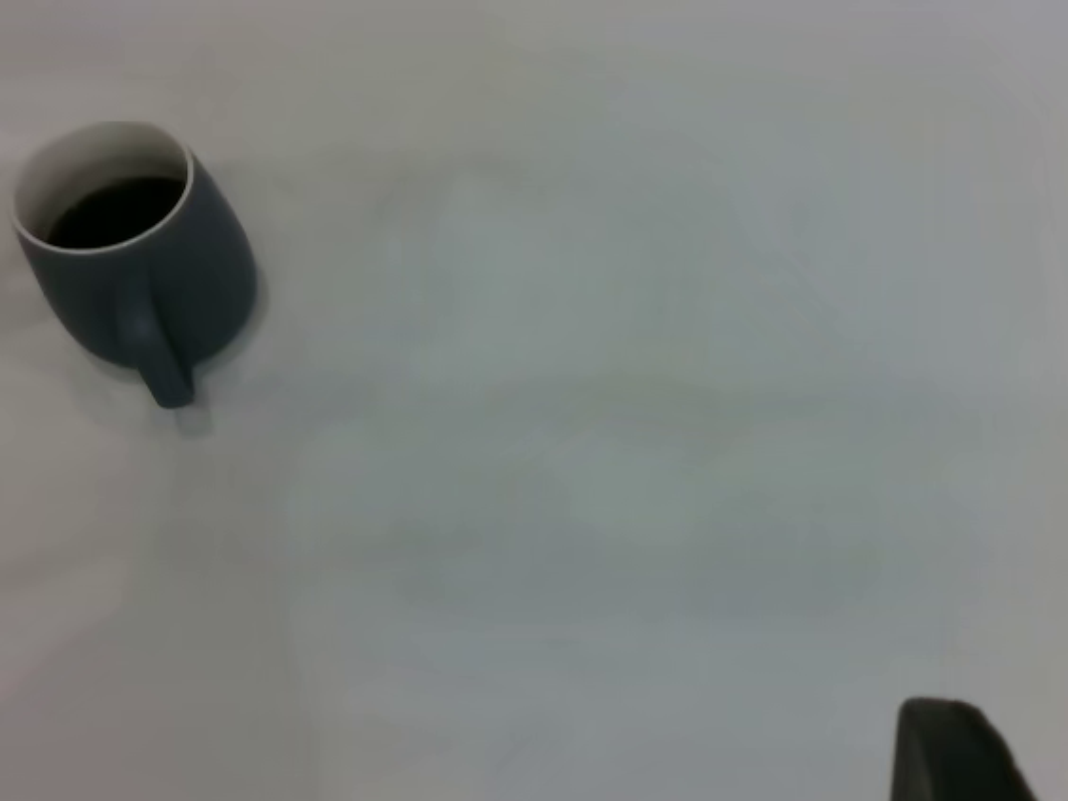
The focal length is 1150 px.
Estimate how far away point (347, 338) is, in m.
0.572
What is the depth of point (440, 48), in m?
0.678
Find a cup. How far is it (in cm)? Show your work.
Pixel: (135, 258)
Opposite edges: (56, 315), (226, 202)
Apparent span = √((226 - 56)² + (315 - 202)²) = 204 px
Actual span ≈ 9.2 cm
Depth = focal length · actual span / apparent span = 1150 · 9.2 / 204 = 51.9 cm
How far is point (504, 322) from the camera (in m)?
0.579
